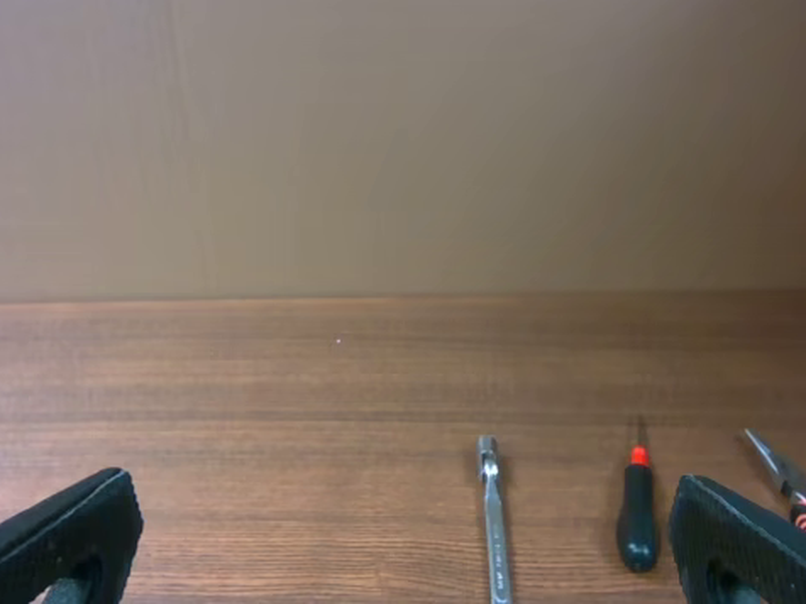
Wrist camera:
Looking down the gripper's axis, how far ahead of the tips is the screwdriver at (635, 528)? Roughly is fine.
15 centimeters
If the gripper moves 50 centimeters in the direction it points, is it still short of the wrench, or not?
no
left or right to line up w/ the wrench?
right
Would you need to slide right to line up with the screwdriver at (635, 528)?
yes
